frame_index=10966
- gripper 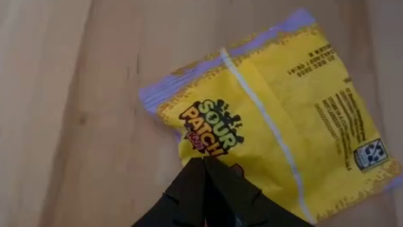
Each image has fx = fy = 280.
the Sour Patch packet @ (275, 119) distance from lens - 0.109 meters.
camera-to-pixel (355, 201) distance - 0.110 meters.
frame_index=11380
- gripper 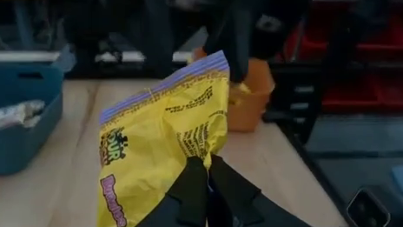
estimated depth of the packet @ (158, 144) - 0.122 meters.
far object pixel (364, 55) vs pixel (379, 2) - Pixel (364, 55).
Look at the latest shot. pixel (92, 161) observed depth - 0.381 meters.
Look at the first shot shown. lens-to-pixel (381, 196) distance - 0.111 meters.
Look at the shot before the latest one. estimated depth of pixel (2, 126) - 0.119 meters.
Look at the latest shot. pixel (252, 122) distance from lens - 0.468 meters.
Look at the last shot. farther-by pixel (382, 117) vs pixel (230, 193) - 1.745 meters.
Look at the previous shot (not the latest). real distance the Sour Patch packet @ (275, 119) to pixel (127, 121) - 0.061 meters.
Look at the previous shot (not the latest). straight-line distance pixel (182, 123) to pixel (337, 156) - 0.060 meters.
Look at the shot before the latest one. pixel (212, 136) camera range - 0.107 meters.
